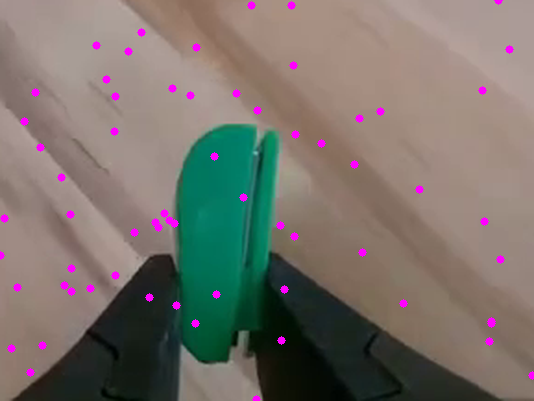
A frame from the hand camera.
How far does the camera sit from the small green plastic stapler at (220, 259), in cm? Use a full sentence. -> The distance between the camera and the small green plastic stapler at (220, 259) comes out to 9.8 centimeters.
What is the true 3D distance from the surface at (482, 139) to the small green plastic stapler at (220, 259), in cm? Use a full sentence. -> The segment joining the surface at (482, 139) and the small green plastic stapler at (220, 259) has a length of 7.7 centimeters.
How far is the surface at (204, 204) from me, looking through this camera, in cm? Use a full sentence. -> Relative to the camera, the surface at (204, 204) sits at a depth of 9.9 centimeters.
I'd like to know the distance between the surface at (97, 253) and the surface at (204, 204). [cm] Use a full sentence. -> distance from the surface at (97, 253) to the surface at (204, 204) is roughly 6.2 centimeters
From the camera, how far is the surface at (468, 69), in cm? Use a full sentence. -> The camera sees the surface at (468, 69) at a depth of 14.9 centimeters.
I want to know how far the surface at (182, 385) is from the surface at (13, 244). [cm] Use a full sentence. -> The distance from the surface at (182, 385) to the surface at (13, 244) is 5.8 centimeters.
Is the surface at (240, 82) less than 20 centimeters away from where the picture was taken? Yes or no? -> yes
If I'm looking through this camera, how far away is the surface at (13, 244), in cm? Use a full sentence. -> The surface at (13, 244) has a depth from the camera of 15.2 centimeters.
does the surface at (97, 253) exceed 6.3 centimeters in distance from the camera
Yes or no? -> yes
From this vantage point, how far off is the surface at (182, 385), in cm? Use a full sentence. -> The distance between the lens and the surface at (182, 385) is 14.2 centimeters.
